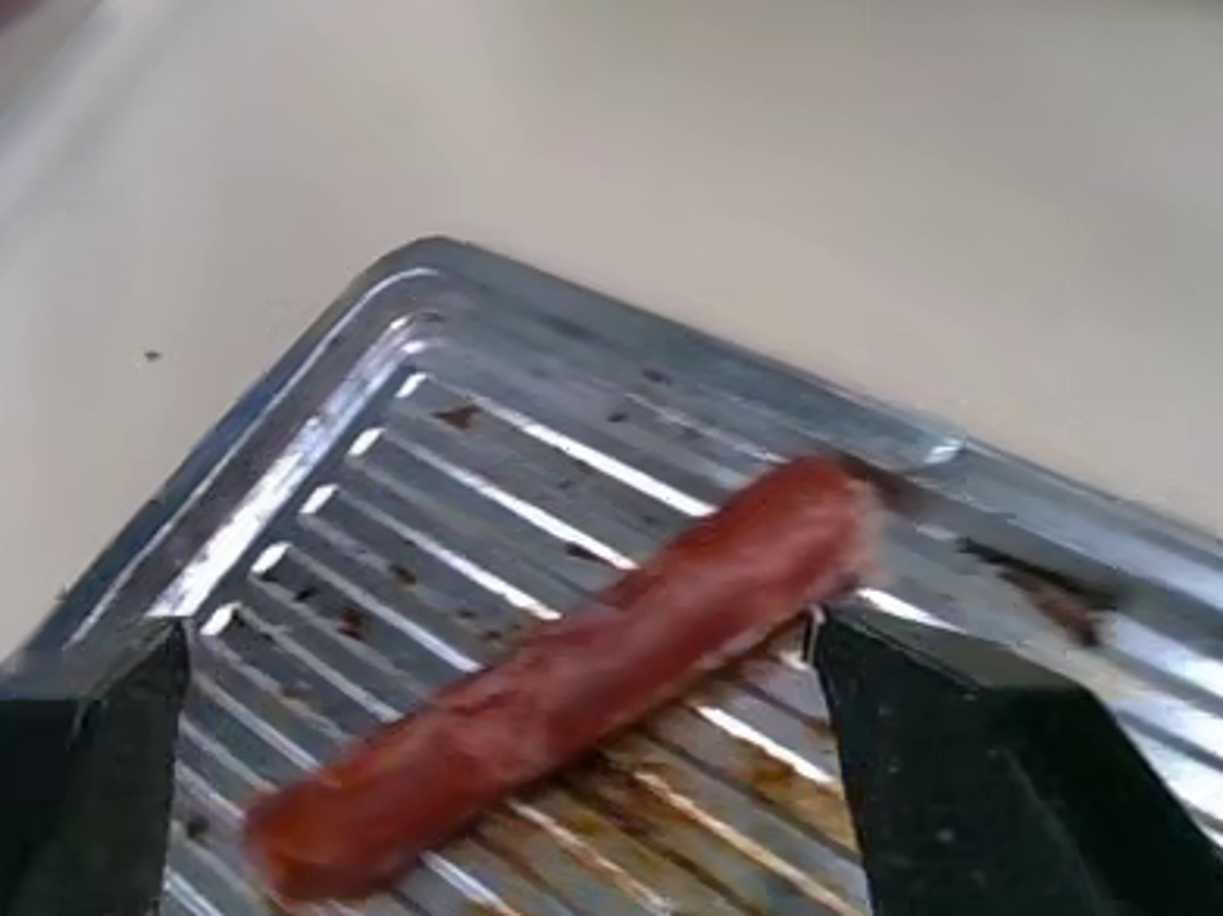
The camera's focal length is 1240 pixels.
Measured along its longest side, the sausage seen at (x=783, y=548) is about 9.3 cm.
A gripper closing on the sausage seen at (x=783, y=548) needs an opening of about 1.7 cm.
